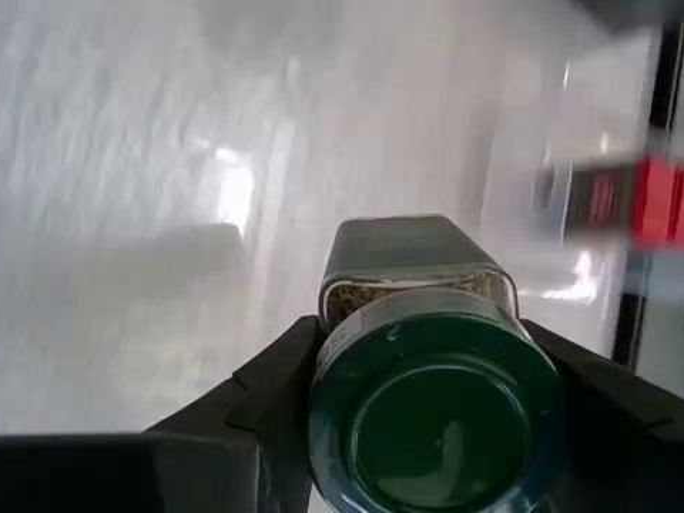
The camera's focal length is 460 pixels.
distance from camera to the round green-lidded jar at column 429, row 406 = 73 mm
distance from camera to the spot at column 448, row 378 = 72 mm
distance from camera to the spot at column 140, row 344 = 248 mm
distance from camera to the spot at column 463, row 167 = 361 mm
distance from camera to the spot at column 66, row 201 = 230 mm
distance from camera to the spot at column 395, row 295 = 83 mm
